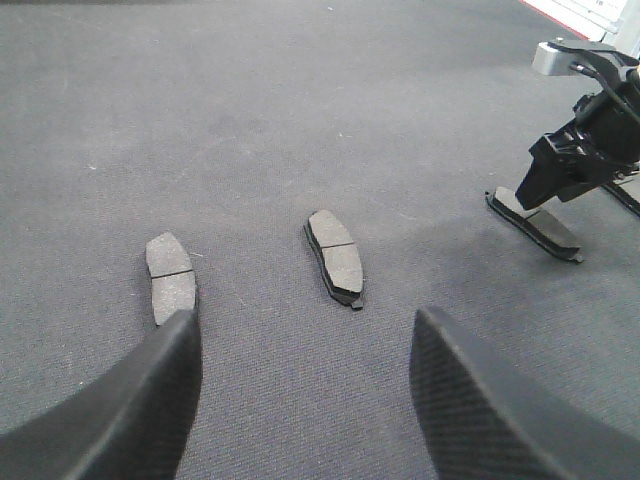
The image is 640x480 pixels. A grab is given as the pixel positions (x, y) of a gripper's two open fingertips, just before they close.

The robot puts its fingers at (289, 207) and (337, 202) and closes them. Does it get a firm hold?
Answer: No

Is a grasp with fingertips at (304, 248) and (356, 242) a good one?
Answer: Yes

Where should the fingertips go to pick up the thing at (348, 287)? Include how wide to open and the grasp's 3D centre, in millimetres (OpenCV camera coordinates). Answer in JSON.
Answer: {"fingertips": [[305, 259], [364, 252]], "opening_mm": 56, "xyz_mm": [26, 34, 442]}

